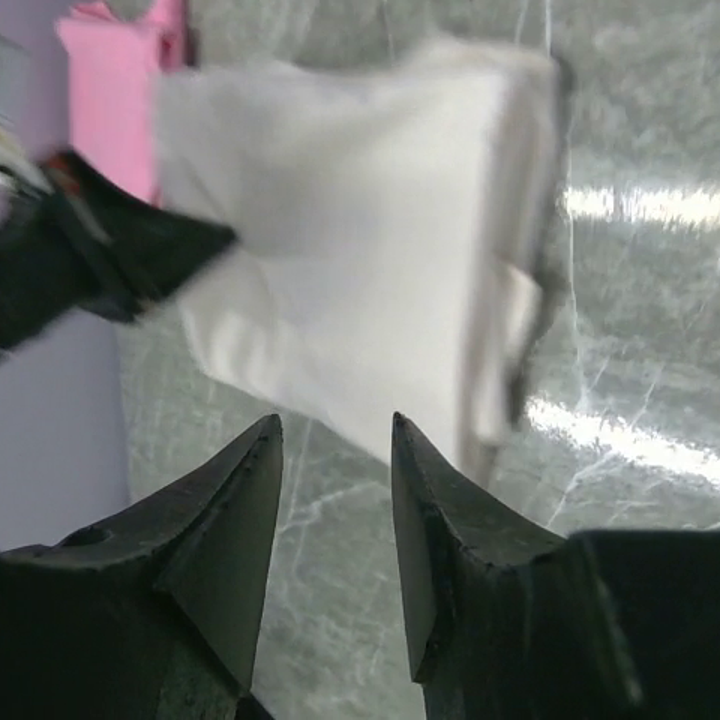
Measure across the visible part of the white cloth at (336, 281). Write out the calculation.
Physical size ≈ 22.9 cm
Edges: (318, 419), (364, 74)
Size in the image = sqrt((364 - 318)^2 + (419 - 74)^2) = 348 px
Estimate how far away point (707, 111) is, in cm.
23.2
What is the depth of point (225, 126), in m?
0.37
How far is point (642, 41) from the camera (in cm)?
24.5
